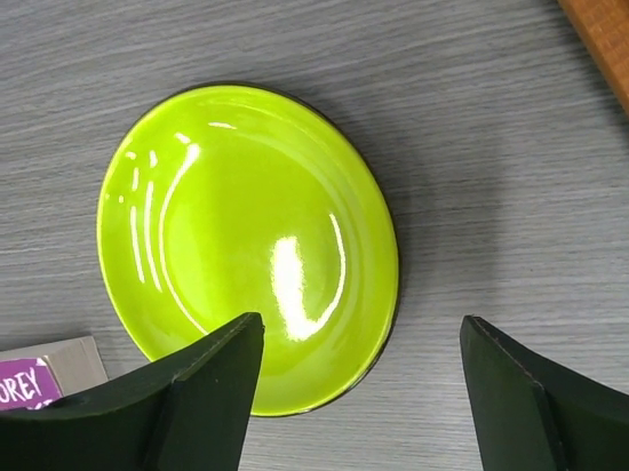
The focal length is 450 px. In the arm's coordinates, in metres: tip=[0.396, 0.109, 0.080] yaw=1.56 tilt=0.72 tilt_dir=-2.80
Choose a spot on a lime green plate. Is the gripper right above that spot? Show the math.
Lime green plate: at (240, 205)
Where the gripper would land: (385, 298)
Gap right in the picture: about -0.076 m
Gap up in the picture: about 0.034 m
Picture right, in the arm's axes = (cos(yaw), sin(yaw)) = (cos(1.56), sin(1.56)) = (0.011, 1.000)
Picture up, in the arm's axes = (-sin(yaw), cos(yaw)) = (-1.000, 0.011)
Move = gap right * picture right + gap up * picture up = -0.076 * (0.011, 1.000) + 0.034 * (-1.000, 0.011) = (-0.035, -0.076) m
Goal = tip + move = (0.396, 0.109) + (-0.035, -0.076) = (0.361, 0.033) m
Distance to move = sqrt((-0.035)^2 + (-0.076)^2) = 0.084 m
Lined up (within 0.02 m)? 0.084 >= 0.02, so no
